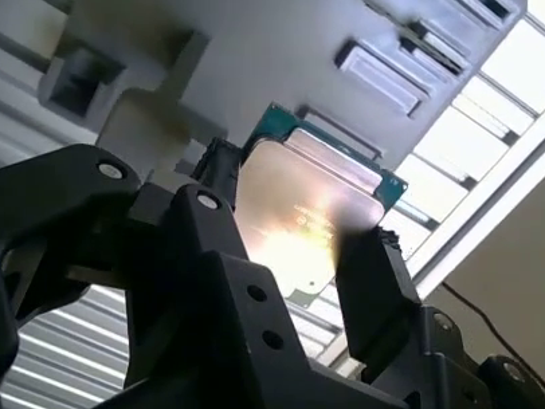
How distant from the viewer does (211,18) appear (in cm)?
30.6

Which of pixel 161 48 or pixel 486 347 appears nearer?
pixel 161 48

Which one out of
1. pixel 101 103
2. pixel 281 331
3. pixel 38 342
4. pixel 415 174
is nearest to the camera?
pixel 281 331

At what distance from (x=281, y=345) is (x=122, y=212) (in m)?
0.044

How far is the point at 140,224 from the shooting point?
3.99 inches

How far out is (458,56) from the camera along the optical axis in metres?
0.293

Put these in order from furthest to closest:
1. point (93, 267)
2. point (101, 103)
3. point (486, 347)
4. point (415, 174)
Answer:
point (486, 347)
point (415, 174)
point (101, 103)
point (93, 267)

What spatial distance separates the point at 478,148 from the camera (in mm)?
353

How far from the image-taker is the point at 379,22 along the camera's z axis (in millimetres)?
306

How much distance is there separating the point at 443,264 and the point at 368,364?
11.53 inches

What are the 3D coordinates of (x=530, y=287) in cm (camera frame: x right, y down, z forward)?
(70.6, 22.8, 142.2)

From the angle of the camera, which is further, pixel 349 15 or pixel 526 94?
pixel 526 94

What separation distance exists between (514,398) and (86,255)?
88mm

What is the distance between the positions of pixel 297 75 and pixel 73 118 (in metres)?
0.131

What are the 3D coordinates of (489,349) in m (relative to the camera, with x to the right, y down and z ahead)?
(0.643, 0.430, 1.539)

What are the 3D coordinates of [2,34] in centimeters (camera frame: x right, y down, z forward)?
(-15.8, -9.9, 31.5)

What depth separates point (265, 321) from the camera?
8.0 centimetres

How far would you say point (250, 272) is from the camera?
0.293ft

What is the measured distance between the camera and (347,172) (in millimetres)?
140

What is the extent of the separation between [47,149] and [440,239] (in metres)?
0.280

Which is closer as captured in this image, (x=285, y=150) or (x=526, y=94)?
(x=285, y=150)

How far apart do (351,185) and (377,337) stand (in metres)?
0.040

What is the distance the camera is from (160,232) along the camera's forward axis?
0.342 feet
